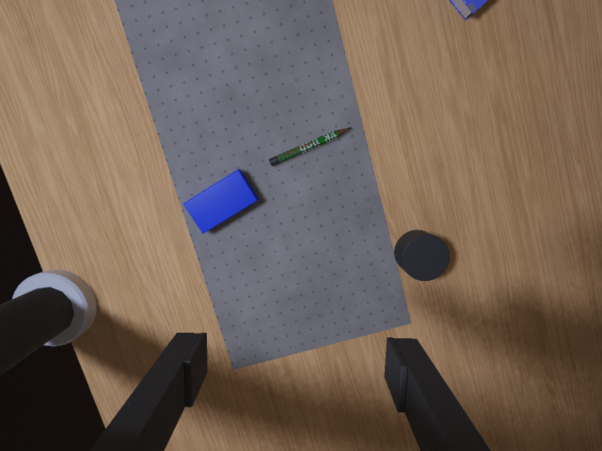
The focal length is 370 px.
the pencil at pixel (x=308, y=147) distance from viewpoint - 41.4 centimeters.
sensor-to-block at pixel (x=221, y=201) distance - 41.1 centimeters.
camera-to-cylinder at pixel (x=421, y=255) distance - 40.4 centimeters.
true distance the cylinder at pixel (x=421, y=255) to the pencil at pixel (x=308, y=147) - 17.5 centimeters.
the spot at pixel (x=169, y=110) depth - 41.7 centimeters.
